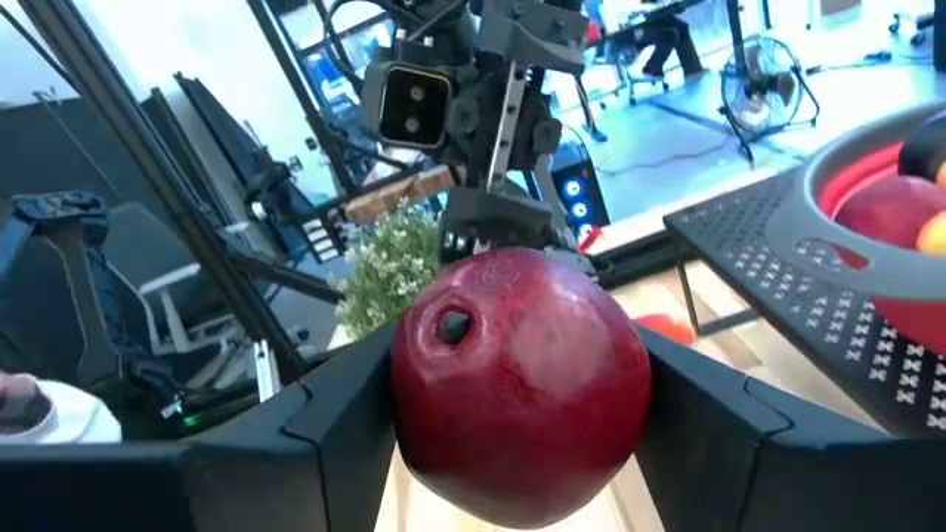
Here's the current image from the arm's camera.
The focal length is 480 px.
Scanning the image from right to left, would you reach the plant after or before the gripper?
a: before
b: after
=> b
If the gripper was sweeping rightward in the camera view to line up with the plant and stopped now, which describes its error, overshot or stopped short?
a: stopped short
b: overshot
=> b
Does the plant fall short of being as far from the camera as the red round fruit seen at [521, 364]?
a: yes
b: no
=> b
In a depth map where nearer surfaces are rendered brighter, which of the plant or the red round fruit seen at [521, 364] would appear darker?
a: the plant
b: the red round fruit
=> a
